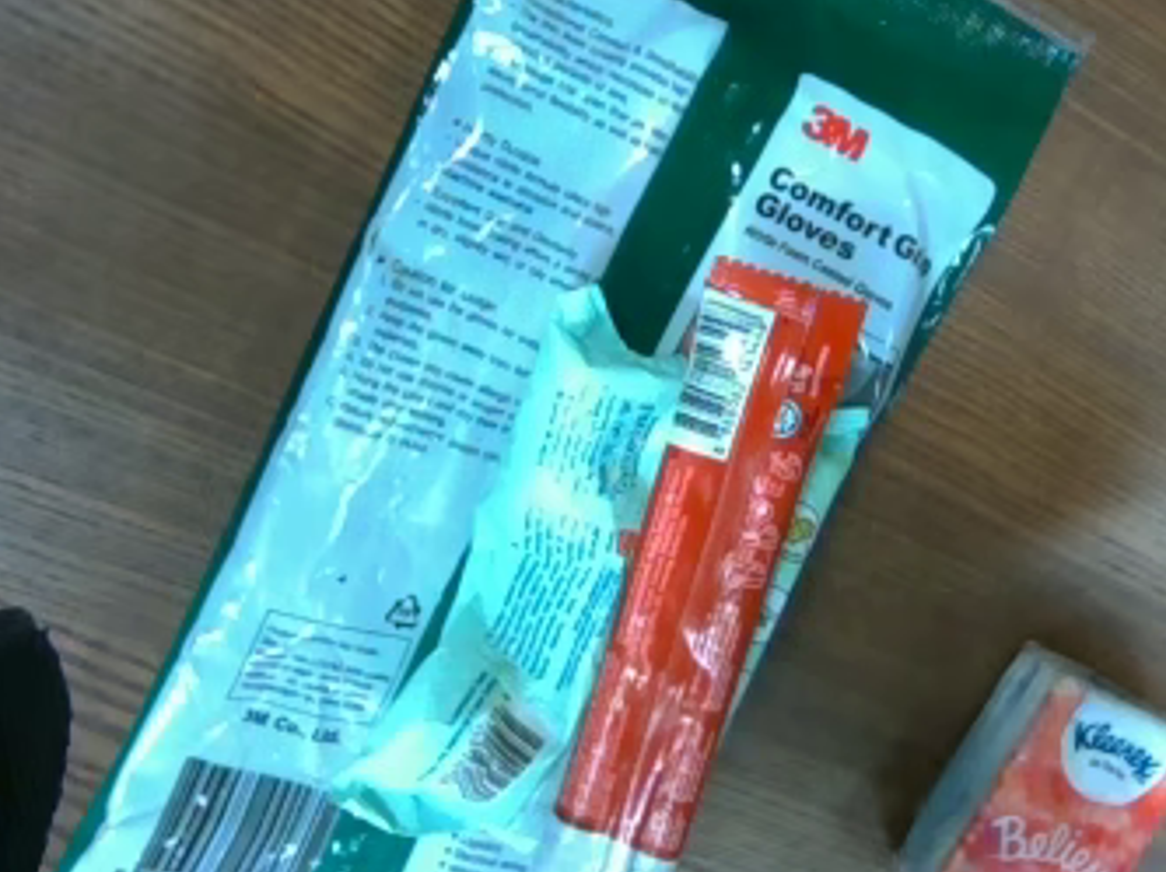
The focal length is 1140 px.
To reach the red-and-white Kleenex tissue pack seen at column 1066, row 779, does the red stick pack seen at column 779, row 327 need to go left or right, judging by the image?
Right.
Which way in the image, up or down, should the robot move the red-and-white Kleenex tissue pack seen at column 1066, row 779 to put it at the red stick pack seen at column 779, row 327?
Up.
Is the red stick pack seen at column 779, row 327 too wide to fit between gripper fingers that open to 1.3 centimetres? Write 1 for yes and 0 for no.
1
